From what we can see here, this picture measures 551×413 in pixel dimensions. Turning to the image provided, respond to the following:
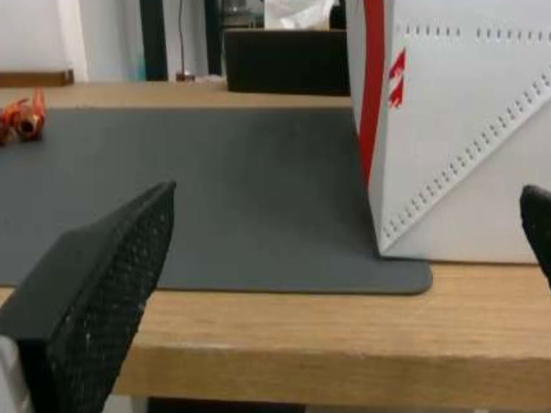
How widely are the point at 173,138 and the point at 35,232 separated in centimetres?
19.5

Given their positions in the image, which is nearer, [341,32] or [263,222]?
[263,222]

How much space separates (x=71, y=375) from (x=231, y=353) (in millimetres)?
108

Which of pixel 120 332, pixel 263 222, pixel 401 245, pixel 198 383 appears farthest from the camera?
pixel 263 222

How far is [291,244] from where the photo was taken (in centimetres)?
25.3

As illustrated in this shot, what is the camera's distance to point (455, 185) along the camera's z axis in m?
0.21

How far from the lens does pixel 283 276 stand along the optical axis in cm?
22.3

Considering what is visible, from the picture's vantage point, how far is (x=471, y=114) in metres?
0.19

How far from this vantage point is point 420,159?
20.6 cm

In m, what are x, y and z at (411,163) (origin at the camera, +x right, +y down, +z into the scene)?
(0.071, -0.017, 0.208)

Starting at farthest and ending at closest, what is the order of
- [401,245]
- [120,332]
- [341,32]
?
[341,32] > [401,245] > [120,332]

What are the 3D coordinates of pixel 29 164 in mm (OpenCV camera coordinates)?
(-234, -31, 414)

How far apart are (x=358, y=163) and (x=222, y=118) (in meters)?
0.23

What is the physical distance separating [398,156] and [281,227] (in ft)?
0.30

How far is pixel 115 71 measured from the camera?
0.96m

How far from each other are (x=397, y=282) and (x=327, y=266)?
0.04 m

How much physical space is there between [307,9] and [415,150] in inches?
21.25

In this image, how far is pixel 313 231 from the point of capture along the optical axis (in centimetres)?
26.7

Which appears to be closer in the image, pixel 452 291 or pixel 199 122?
pixel 452 291

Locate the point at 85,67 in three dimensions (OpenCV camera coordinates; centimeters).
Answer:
(-38.3, -21.2, 86.4)

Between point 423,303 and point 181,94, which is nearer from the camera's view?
point 423,303

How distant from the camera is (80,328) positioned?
0.257ft

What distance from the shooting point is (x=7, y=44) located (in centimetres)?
82.5
